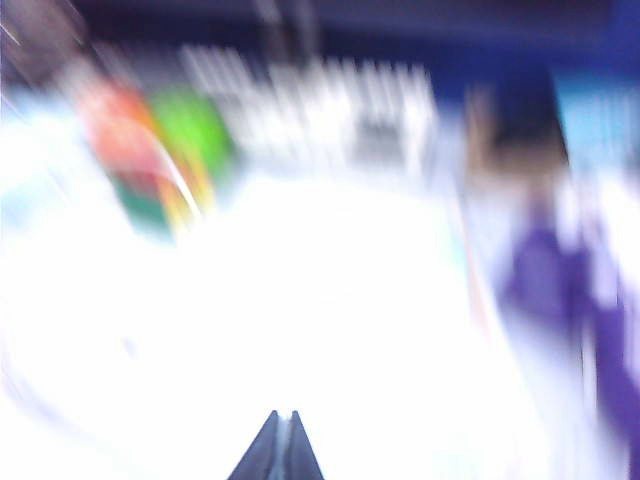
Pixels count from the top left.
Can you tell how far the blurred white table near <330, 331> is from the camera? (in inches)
About 13.3 inches.

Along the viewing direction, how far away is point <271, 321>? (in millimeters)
About 347 millimeters.

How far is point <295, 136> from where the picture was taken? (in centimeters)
About 52.2 centimeters.

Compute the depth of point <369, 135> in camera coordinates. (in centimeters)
About 52.1 centimeters.

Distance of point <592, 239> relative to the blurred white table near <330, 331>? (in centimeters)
About 21.1 centimeters.

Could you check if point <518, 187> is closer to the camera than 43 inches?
Yes.

